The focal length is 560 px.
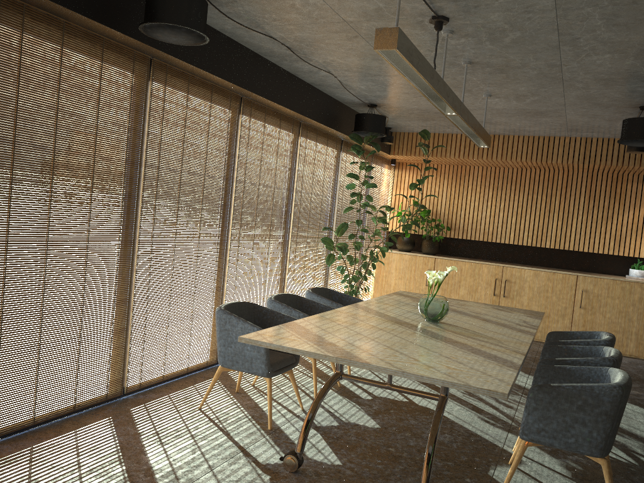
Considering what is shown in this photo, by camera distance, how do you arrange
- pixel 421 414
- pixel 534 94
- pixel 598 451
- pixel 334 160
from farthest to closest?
1. pixel 334 160
2. pixel 534 94
3. pixel 421 414
4. pixel 598 451

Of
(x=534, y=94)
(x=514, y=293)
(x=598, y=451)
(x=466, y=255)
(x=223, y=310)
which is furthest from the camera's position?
(x=466, y=255)

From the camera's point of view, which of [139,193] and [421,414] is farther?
[421,414]

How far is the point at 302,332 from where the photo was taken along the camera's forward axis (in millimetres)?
4253

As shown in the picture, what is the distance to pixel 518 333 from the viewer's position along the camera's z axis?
5.11 m

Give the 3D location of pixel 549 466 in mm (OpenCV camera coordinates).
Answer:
(1826, 1810, 4478)

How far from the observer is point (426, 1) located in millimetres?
4166

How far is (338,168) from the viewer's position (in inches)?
350

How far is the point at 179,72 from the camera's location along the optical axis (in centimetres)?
527

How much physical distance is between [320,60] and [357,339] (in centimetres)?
326

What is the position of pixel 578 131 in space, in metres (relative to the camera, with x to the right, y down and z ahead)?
(3.92, -1.69, 8.54)

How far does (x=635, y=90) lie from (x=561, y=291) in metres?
4.47

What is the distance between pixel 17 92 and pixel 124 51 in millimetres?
1112

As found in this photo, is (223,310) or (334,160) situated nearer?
(223,310)

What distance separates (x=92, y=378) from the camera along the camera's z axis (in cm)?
471

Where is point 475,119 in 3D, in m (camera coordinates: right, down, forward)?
(1.63, -1.29, 5.92)

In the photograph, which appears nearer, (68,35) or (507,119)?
(68,35)

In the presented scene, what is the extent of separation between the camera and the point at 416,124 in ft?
30.7

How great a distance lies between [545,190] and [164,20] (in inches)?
325

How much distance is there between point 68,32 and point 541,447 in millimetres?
5114

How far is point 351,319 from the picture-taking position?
16.3ft

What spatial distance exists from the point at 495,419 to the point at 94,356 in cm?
380

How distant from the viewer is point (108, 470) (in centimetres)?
372
